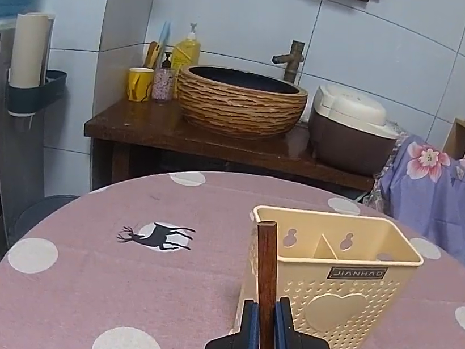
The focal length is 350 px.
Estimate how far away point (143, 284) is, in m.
0.39
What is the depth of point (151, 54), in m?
1.06
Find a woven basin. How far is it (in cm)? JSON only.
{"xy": [232, 102], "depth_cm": 82.5}
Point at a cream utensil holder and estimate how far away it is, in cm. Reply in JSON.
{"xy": [343, 269], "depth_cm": 25.6}
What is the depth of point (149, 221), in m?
0.50
